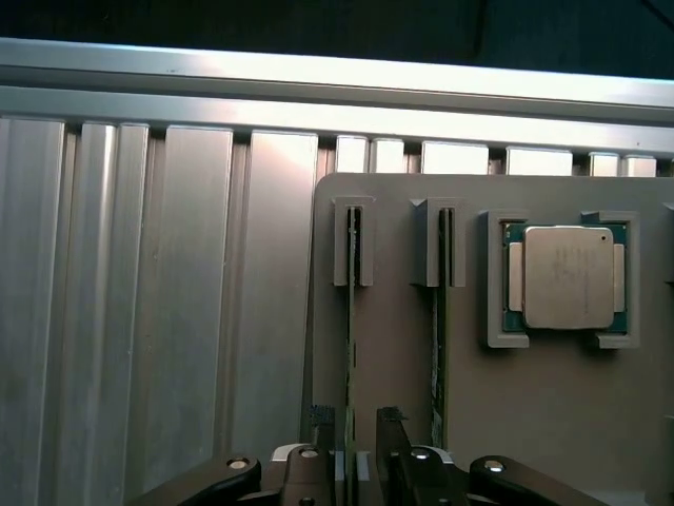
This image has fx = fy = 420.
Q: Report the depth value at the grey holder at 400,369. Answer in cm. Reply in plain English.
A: About 18.3 centimetres.
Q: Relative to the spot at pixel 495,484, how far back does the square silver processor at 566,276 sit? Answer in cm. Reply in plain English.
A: That's about 7.7 centimetres.
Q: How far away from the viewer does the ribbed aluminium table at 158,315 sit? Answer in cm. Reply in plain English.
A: Maybe 19.1 centimetres.
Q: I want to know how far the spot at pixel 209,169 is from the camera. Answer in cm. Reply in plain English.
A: Maybe 19.3 centimetres.
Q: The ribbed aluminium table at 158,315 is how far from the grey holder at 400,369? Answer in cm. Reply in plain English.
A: Roughly 11.3 centimetres.
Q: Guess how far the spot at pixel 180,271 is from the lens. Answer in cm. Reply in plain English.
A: About 19.2 centimetres.
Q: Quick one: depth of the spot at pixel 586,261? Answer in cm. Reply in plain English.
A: It's 17.1 centimetres away.
